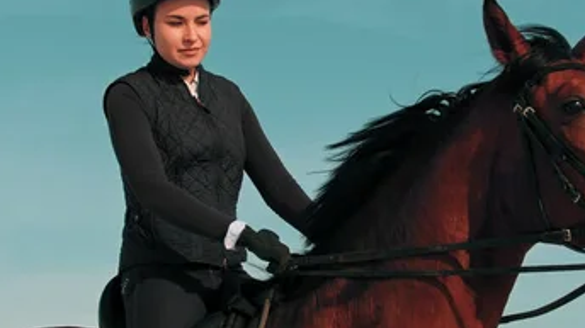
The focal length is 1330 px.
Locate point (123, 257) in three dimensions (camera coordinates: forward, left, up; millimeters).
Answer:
(7576, 960, -531)

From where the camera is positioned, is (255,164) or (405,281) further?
(255,164)

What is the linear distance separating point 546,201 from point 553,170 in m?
0.16

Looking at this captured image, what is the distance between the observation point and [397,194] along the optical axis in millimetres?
7126

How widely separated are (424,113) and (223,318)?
5.11 feet

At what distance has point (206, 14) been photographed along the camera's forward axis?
771 centimetres

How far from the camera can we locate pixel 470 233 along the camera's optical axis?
682 cm

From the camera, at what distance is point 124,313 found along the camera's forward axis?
763 cm

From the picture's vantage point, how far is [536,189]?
6.60 meters

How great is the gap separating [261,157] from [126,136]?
1.14 metres

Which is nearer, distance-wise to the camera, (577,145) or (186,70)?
(577,145)

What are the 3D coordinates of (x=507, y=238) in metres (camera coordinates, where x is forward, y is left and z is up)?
(6.58, -1.06, -0.37)

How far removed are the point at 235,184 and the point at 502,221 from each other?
169cm

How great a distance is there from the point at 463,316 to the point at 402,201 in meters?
0.74

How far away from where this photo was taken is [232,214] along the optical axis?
756cm

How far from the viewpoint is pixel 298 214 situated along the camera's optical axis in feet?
26.3

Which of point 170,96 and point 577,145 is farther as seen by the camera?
point 170,96

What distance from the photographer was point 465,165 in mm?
6874

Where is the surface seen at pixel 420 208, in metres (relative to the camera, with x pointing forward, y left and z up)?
(6.97, -0.67, -0.23)

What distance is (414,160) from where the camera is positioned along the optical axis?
714cm

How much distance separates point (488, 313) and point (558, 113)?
3.52ft
